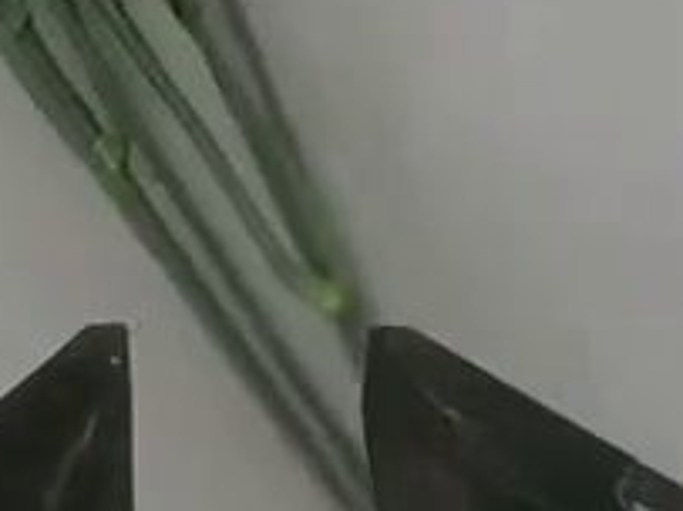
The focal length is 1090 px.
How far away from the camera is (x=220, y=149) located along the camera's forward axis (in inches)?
5.34

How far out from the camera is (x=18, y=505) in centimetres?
6.7

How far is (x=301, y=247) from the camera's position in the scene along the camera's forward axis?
140 millimetres

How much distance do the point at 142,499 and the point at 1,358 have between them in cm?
2.7

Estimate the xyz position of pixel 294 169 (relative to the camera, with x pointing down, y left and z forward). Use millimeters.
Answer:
(-11, 6, 138)

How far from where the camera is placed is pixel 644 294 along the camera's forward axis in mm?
148

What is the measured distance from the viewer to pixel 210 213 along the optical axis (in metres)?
0.14

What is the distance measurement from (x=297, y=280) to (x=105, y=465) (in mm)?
62

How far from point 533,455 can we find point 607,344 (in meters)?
0.07

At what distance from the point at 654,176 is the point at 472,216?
0.02m

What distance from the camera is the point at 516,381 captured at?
0.15 m

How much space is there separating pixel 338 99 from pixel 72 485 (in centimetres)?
7.6

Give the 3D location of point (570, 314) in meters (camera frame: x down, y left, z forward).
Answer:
(0.007, -0.028, 0.147)

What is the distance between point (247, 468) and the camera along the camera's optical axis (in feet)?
0.48

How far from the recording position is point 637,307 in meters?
0.15

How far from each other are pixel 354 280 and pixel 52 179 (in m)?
0.04

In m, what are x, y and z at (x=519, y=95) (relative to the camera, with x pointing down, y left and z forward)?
(-0.020, -0.021, 0.140)

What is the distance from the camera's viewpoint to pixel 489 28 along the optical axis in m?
0.14
